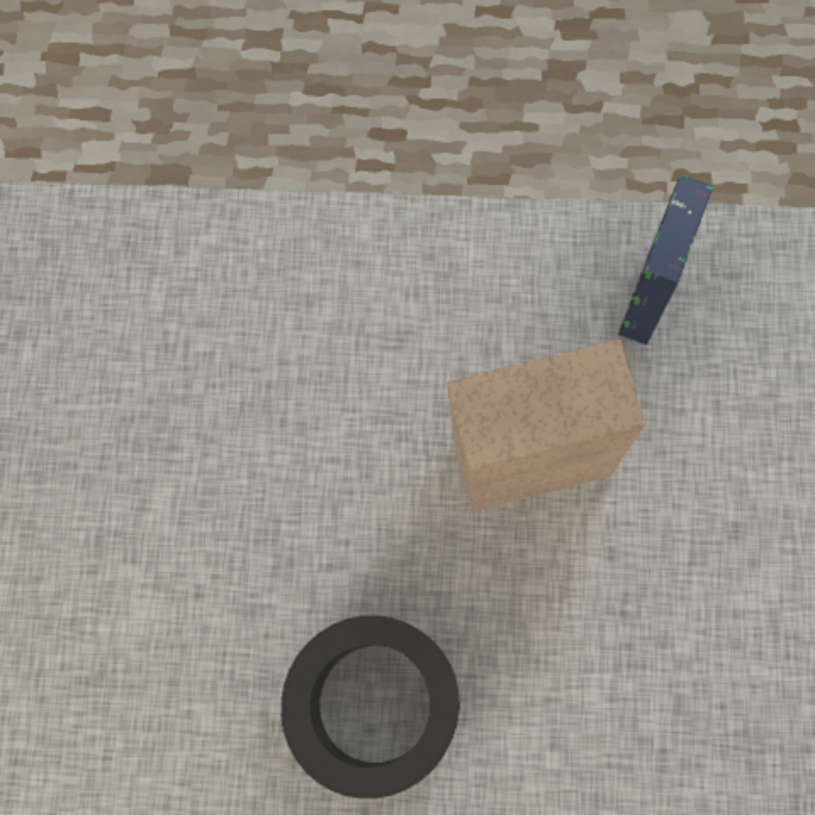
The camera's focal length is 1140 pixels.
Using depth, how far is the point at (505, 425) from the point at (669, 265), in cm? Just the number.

15.4

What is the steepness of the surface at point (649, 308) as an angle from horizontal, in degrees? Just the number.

90

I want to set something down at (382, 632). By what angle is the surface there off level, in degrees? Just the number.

0

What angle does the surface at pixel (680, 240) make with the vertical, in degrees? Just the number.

90

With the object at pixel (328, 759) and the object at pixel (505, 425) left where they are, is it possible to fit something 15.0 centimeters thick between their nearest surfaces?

no

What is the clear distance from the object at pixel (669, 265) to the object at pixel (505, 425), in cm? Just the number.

5.8

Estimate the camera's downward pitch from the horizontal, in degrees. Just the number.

76

